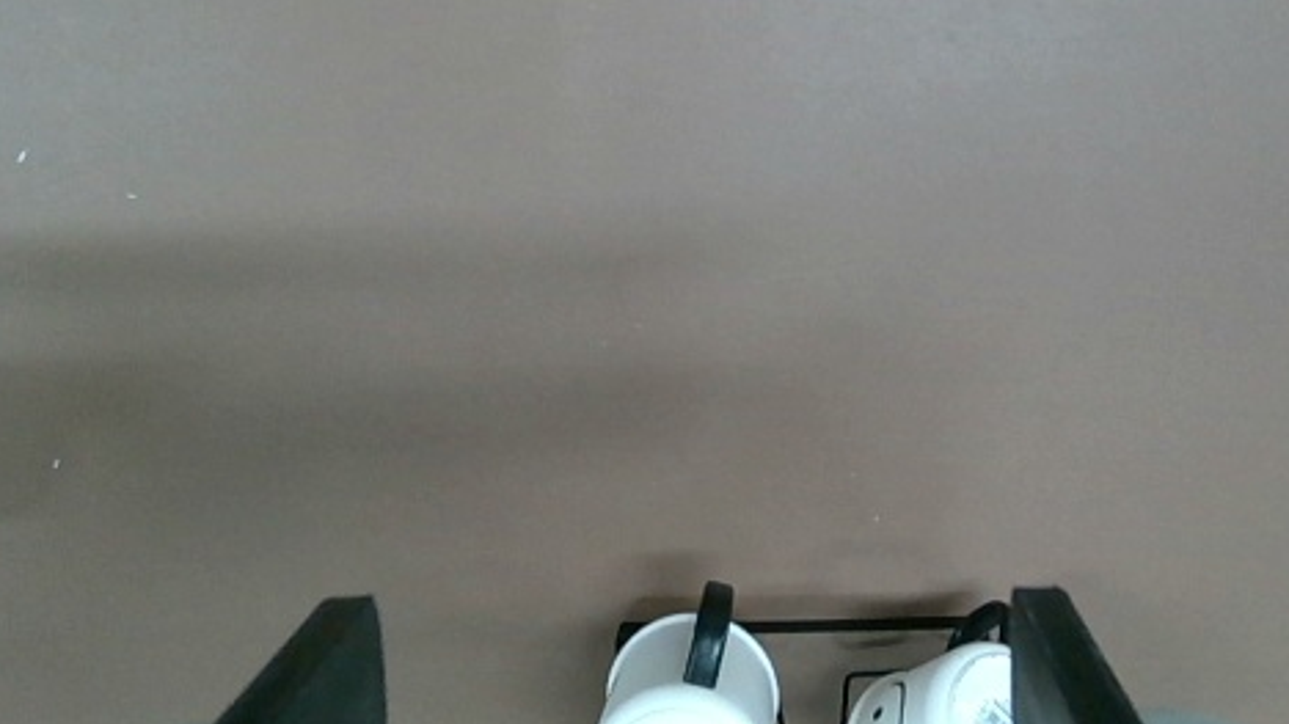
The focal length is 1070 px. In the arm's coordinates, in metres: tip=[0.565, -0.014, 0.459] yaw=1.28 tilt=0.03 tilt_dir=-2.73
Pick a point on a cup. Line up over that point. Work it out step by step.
Cup: at (692, 697)
Where the gripper would land: (758, 249)
Gap right in the picture: about -0.032 m
Gap up in the picture: about -0.201 m
Picture right, in the arm's axes = (cos(yaw), sin(yaw)) = (cos(1.28), sin(1.28)) = (0.287, 0.958)
Picture up, in the arm's axes = (-sin(yaw), cos(yaw)) = (-0.958, 0.287)
Move = gap right * picture right + gap up * picture up = -0.032 * (0.287, 0.958) + (-0.201) * (-0.958, 0.287) = (0.183, -0.088) m
Goal = tip + move = (0.565, -0.014) + (0.183, -0.088) = (0.748, -0.102) m
Length of the move = sqrt(0.183^2 + (-0.088)^2) = 0.203 m
Lined up before the move (within 0.02 m)? 0.203 >= 0.02, so no
